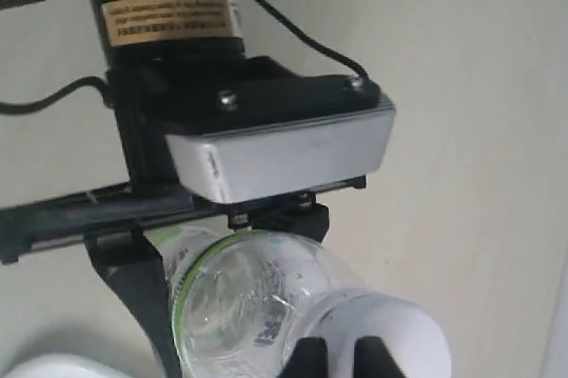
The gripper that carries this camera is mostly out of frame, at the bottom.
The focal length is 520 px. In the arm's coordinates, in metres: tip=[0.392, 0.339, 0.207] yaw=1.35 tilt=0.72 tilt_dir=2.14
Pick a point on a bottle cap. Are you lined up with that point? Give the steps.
Bottle cap: pixel (407, 347)
Going straight down, the gripper lands at: (127, 324)
Gap right in the image ~ 0.012 m
Gap up in the image ~ 0.007 m, ignoring height (the point only appears below the landing spot because of the viewpoint)
Image right, in the arm's axes = (cos(yaw), sin(yaw)) = (cos(1.35), sin(1.35)) = (0.219, 0.976)
Image up, in the arm's axes = (-sin(yaw), cos(yaw)) = (-0.976, 0.219)
Move = gap right * image right + gap up * image up = 0.012 * (0.219, 0.976) + 0.007 * (-0.976, 0.219) = (-0.004, 0.013) m
Target = tip + move = (0.392, 0.339) + (-0.004, 0.013) = (0.388, 0.352) m
Distance to move = sqrt((-0.004)**2 + 0.013**2) = 0.014 m
Lined up (within 0.02 m)? 0.014 < 0.02, so yes
